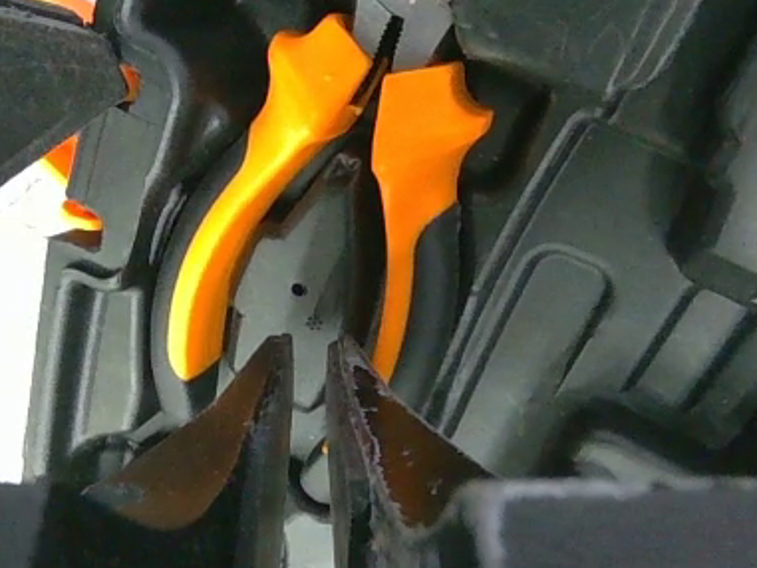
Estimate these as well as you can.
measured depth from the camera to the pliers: 13.2cm
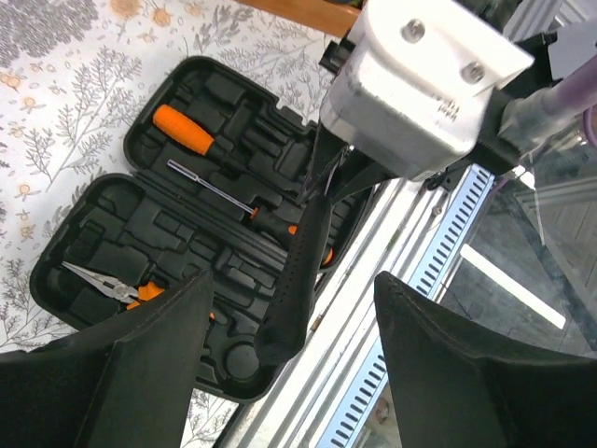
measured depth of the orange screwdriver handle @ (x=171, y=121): 36.4cm
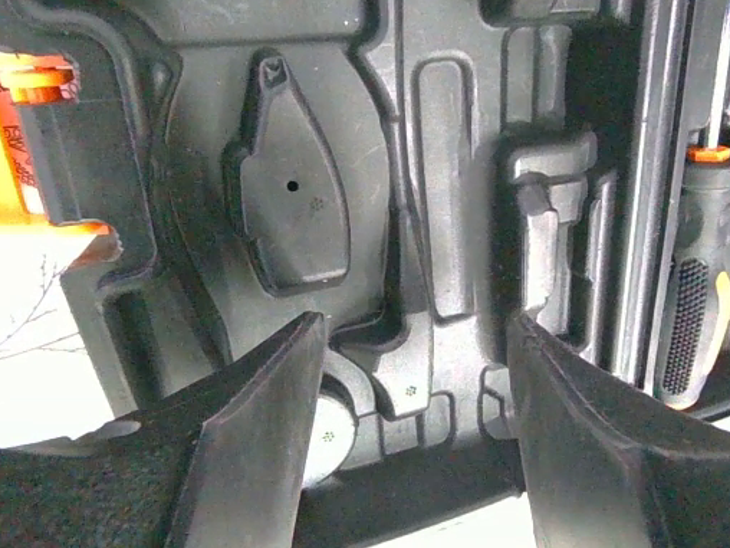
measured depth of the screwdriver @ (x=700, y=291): 18.6cm
